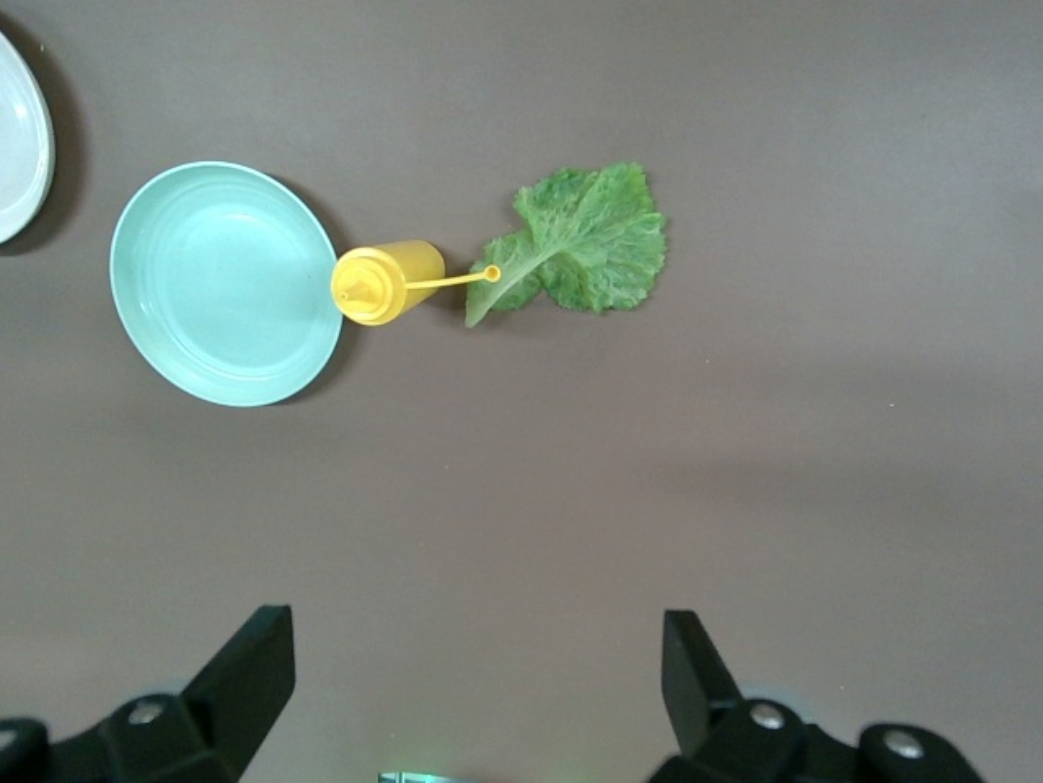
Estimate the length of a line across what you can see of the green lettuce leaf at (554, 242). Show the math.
Actual size ~ 13.8 cm
Opposite edges: (485, 250), (663, 232)
Apparent size = sqrt((663 - 485)**2 + (250 - 232)**2) = 179 px
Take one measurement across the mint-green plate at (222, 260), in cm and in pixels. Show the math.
Actual size ~ 19.8 cm
Opposite edges: (212, 162), (237, 404)
Apparent size = sqrt((237 - 212)**2 + (404 - 162)**2) = 243 px
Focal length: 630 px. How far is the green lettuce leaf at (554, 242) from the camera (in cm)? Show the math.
Depth = focal length * actual size / apparent size = 630 * 13.8 / 179 = 48.6 cm
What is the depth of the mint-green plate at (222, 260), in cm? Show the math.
Depth = focal length * actual size / apparent size = 630 * 19.8 / 243 = 51.3 cm
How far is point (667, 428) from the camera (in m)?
0.537
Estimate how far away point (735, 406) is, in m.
0.526
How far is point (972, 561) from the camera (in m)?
0.544
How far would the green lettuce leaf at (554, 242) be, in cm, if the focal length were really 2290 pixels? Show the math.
Depth = focal length * actual size / apparent size = 2290 * 13.8 / 179 = 176.5 cm
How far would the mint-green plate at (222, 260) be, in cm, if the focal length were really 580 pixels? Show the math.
Depth = focal length * actual size / apparent size = 580 * 19.8 / 243 = 47.3 cm
